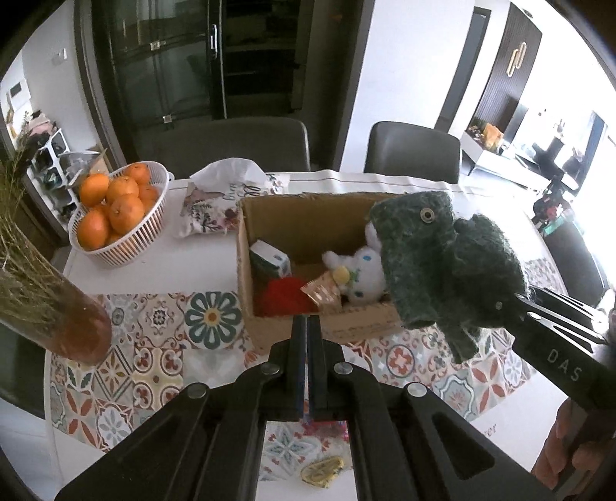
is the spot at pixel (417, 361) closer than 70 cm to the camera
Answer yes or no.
yes
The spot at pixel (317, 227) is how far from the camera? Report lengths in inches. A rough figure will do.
around 12 in
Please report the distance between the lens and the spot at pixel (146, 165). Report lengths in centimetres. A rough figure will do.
around 42 cm
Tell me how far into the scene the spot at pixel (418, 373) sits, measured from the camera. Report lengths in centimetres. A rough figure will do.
around 31 cm
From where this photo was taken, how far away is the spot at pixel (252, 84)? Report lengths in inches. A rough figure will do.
around 45 in
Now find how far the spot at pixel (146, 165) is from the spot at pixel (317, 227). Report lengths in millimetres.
around 426 mm
